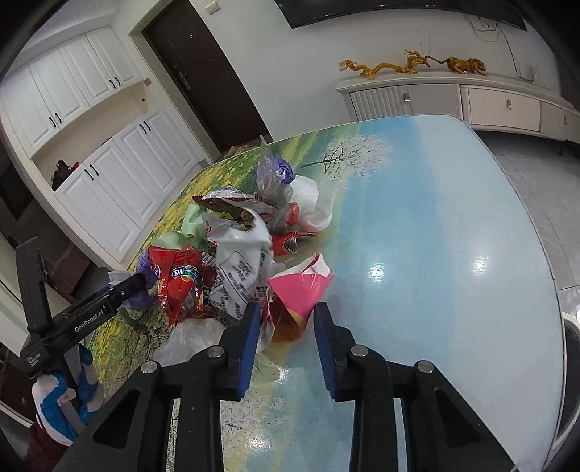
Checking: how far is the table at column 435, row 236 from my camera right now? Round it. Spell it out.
fourteen centimetres

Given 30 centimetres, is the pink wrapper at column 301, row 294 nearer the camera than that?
yes

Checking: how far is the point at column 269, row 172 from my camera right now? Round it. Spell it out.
twenty-three centimetres

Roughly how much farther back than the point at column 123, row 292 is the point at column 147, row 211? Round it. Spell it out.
one hundred fifty-four centimetres

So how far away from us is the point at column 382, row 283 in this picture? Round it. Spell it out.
fourteen centimetres

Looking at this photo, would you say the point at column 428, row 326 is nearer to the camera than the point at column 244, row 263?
yes

